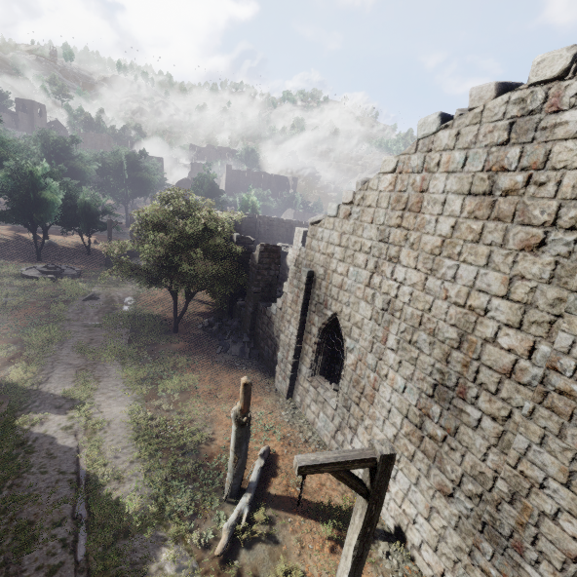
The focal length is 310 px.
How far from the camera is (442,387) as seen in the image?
24.1 ft

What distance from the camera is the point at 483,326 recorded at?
6503 mm

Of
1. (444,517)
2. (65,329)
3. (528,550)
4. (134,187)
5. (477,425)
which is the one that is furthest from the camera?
(134,187)

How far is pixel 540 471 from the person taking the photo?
209 inches

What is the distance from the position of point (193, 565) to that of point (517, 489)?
699cm

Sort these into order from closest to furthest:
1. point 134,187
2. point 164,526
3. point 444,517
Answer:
point 444,517 → point 164,526 → point 134,187

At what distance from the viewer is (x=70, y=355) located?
589 inches

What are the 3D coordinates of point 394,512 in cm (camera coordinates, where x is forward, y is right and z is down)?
(855, 289, 611)

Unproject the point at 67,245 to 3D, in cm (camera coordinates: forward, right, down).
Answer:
(3788, -2698, -531)

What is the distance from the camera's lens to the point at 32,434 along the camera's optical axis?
1002cm

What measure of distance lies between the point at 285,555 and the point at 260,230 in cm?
2733

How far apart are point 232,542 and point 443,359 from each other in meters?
6.85

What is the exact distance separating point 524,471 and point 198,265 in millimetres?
14002

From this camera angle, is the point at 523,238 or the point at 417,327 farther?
the point at 417,327

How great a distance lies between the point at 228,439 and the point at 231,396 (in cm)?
266

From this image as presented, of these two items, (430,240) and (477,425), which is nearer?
(477,425)

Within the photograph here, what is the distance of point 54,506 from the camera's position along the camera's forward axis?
7.85m

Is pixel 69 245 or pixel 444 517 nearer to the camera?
pixel 444 517

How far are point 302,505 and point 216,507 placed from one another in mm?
2403

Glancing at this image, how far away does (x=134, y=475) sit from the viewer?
29.9 feet

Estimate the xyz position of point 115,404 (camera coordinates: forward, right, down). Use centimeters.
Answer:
(1189, -663, 446)

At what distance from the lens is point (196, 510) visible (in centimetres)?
835

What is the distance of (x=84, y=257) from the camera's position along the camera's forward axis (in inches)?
1328
